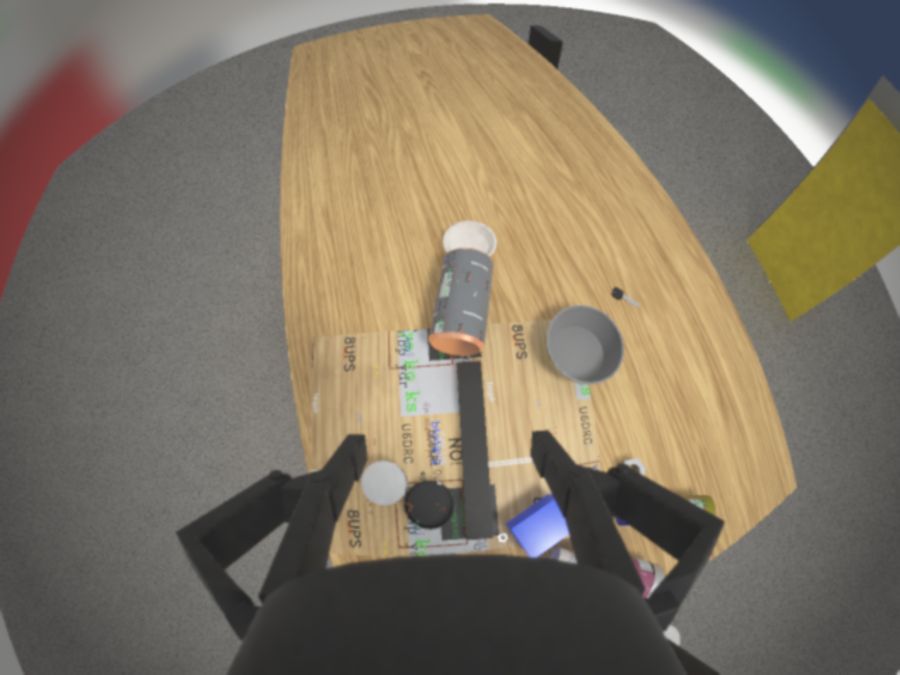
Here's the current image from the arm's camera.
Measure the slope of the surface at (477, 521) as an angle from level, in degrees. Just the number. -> 0
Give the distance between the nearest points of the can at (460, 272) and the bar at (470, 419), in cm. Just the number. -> 0.8
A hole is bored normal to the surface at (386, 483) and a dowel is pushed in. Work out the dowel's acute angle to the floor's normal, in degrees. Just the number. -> 0
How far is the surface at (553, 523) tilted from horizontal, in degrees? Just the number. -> 0
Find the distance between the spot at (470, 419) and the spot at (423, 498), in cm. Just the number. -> 10.7
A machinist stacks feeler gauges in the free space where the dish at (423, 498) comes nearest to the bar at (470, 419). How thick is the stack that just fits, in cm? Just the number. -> 1.1
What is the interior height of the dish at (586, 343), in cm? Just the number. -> 3.6
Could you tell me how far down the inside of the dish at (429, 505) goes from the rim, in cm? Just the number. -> 1.0
